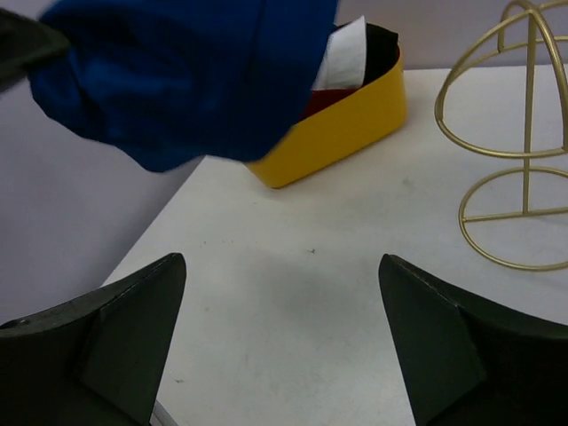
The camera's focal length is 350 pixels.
Let me know the depth of pixel [529, 224]. (Unit: centimeters)
39.5 cm
In terms of distance from the camera, does pixel [60, 375] exceed the yellow plastic basket @ [356, 125]? Return a boolean.
false
Depth to pixel [99, 92], please. (Unit: centimeters)
24.7 cm
For this photo, is pixel [437, 160] or pixel [493, 372] closer to the camera?
pixel [493, 372]
Which object, pixel [334, 342] or pixel [79, 313], has more distance to the camera?
pixel [334, 342]
How far apart are the yellow plastic basket @ [356, 125] and pixel [79, 313] in real space, point to point, in centimeters?
50.8 cm
How distant is pixel [99, 92] from pixel [334, 342], in centimeters?
35.3 cm
